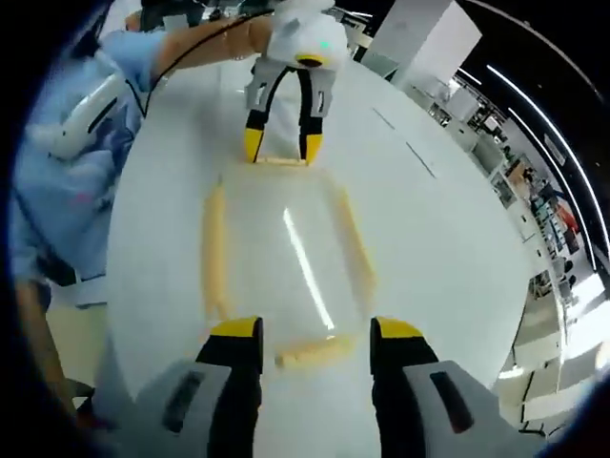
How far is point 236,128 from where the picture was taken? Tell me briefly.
Seen from the camera, point 236,128 lies at a depth of 30.8 centimeters.
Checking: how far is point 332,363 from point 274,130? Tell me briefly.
Going straight from point 332,363 to point 274,130 covers 38.8 centimeters.
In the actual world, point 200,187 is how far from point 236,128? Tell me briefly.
Measured in 3D, the distance from point 200,187 to point 236,128 is 17.1 centimeters.
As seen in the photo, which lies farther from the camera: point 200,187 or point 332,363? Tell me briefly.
From the camera's viewpoint, the farther of point 200,187 and point 332,363 is point 200,187.
